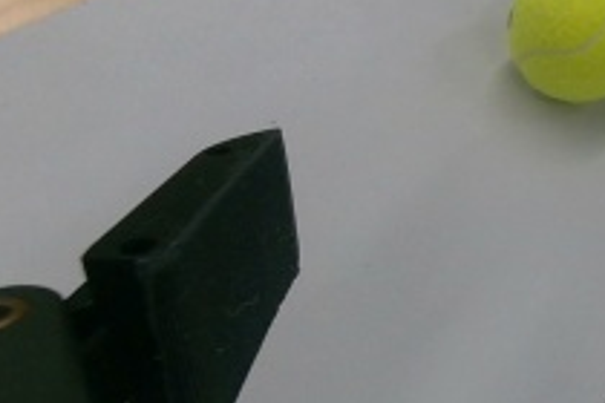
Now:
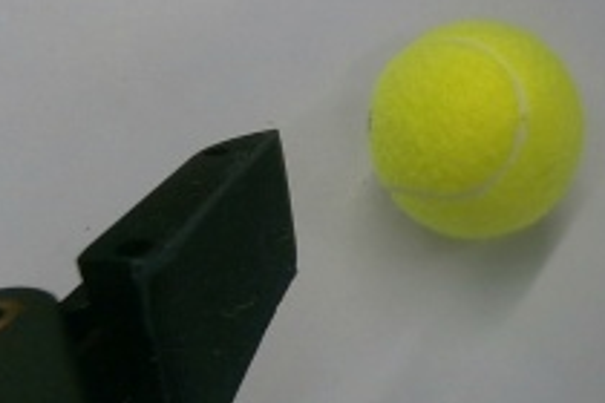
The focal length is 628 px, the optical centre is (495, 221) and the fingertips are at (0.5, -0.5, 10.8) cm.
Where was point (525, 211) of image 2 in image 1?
out of view
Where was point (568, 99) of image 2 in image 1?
out of view
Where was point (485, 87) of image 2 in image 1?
out of view
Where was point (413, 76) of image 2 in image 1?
out of view
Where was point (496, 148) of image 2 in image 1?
[599, 16]
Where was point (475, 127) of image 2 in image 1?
[586, 2]
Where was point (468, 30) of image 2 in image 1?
out of view
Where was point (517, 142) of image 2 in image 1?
out of view
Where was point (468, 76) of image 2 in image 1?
out of view
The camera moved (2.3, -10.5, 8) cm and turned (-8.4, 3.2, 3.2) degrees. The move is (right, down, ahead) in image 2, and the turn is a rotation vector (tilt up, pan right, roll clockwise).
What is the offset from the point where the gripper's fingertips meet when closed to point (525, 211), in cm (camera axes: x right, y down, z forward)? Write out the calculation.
Match in image 1: out of view, so can't triangulate
Estimated depth ≈ 18.2 cm
Right of the camera = (x - centre x) * depth / focal length = (525 - 495) * 18.2 / 628 = 0.9 cm
Down from the camera = (y - centre y) * depth / focal length = (211 - 221) * 18.2 / 628 = -0.3 cm
From the fingertips = (right, down, depth) - fingertips = (0.9, -0.3, 18.2) - (0.5, -0.5, 10.8) = (0.4, 0.2, 7.4) cm
Is that point where the fingertips would close? no
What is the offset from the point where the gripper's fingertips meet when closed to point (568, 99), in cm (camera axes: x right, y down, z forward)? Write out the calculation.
Match in image 1: out of view, so can't triangulate
Estimated depth ≈ 18.1 cm
Right of the camera = (x - centre x) * depth / focal length = (568 - 495) * 18.1 / 628 = 2.1 cm
Down from the camera = (y - centre y) * depth / focal length = (99 - 221) * 18.1 / 628 = -3.5 cm
From the fingertips = (right, down, depth) - fingertips = (2.1, -3.5, 18.1) - (0.5, -0.5, 10.8) = (1.6, -3.0, 7.3) cm
Is that point where the fingertips would close? no
